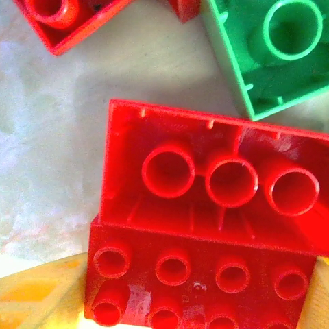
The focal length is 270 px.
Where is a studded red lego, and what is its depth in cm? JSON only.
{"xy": [198, 274], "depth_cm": 7.5}
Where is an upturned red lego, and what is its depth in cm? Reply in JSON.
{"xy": [232, 185], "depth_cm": 7.7}
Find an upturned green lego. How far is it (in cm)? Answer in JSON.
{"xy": [301, 48], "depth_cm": 6.4}
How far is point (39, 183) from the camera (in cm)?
9.0
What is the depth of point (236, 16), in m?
0.076
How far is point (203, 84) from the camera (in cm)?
8.2
